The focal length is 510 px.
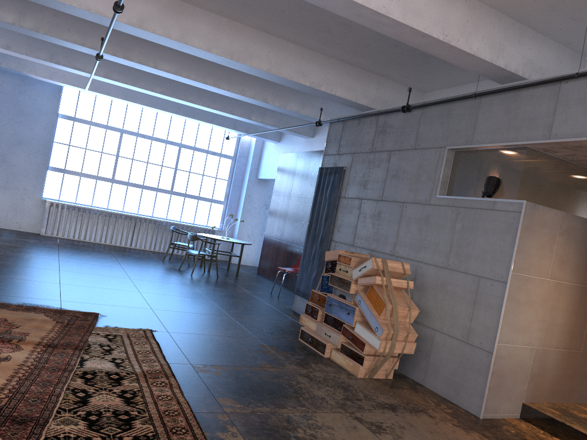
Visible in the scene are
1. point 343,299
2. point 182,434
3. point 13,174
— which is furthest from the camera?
point 13,174

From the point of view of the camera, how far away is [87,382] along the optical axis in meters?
3.87

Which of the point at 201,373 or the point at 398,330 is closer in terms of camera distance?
the point at 201,373

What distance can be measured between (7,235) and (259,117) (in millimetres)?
6089

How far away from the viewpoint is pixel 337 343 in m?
5.92

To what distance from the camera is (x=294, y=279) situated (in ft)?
36.7

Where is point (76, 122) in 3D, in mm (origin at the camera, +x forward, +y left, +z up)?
(12689, 5967, 2706)

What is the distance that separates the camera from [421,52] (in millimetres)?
6536

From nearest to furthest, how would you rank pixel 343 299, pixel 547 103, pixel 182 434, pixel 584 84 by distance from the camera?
pixel 182 434 < pixel 584 84 < pixel 547 103 < pixel 343 299

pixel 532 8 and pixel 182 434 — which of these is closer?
pixel 182 434

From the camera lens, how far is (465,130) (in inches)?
226

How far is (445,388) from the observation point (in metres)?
5.36

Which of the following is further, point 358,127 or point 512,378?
point 358,127

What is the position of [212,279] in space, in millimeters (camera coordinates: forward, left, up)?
(10545, 2133, -1002)

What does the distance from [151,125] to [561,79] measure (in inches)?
439

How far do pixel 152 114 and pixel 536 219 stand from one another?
1112cm

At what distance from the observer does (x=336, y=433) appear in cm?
385

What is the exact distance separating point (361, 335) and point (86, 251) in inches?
302

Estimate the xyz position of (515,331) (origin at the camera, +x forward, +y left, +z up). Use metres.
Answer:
(4.99, -1.97, -0.99)

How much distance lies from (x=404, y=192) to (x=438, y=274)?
1311 mm

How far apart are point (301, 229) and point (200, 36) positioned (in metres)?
5.49

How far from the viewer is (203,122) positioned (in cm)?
1258

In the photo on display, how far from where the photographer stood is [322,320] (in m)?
6.63
